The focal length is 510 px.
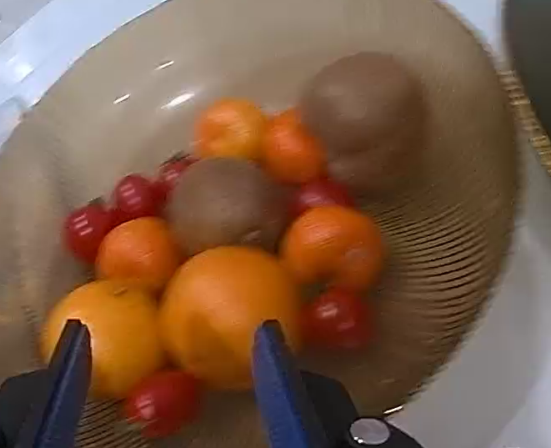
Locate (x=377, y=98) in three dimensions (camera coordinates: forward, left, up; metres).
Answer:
(0.201, -0.042, 0.049)

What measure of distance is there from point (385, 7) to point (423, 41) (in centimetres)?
2.9

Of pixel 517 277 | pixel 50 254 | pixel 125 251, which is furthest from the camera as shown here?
pixel 50 254

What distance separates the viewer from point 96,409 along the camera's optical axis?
0.659 feet

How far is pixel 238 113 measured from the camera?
0.882 feet

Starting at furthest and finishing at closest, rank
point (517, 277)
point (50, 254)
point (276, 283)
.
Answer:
1. point (50, 254)
2. point (517, 277)
3. point (276, 283)

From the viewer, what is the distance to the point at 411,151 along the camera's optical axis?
0.703ft

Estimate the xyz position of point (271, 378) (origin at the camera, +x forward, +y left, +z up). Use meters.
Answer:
(0.101, 0.000, -0.031)

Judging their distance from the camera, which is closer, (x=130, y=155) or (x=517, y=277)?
(x=517, y=277)

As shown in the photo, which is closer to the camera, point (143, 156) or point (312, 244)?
point (312, 244)

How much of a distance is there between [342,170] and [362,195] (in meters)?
0.02

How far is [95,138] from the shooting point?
0.974ft

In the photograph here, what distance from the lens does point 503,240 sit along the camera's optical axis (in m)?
0.16

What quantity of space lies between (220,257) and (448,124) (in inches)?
4.62

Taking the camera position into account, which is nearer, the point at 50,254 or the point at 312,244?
the point at 312,244

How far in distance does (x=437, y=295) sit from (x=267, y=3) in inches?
7.27

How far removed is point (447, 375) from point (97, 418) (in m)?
0.15

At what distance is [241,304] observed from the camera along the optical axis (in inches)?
7.25

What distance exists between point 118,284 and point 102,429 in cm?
6.3

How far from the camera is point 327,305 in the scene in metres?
0.20

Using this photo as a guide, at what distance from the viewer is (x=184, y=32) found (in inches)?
11.53

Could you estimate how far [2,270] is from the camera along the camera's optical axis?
245 millimetres

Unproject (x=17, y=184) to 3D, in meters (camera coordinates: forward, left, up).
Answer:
(0.269, 0.148, 0.022)
